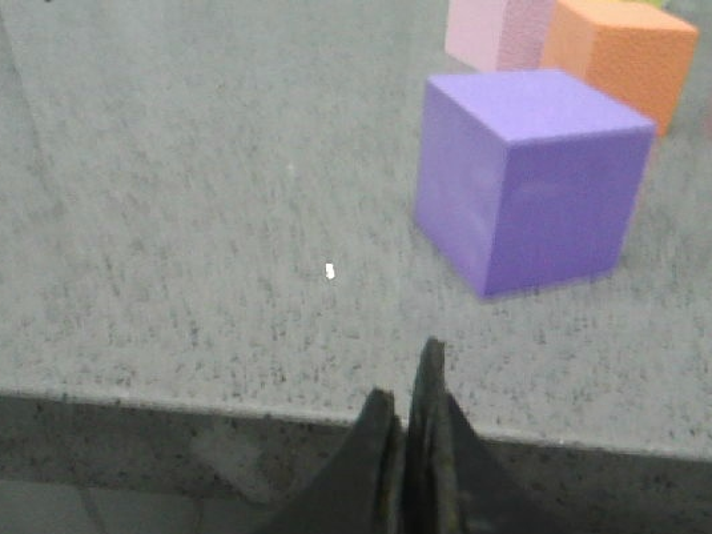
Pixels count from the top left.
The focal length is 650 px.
Operator: How much distance separates the camera from the purple cube at [530, 177] (cm)? Number only.
Robot: 20.9
Operator: Please work out how wide the purple cube at [530, 177] is. Give it in cm. Number only.
Robot: 8.1
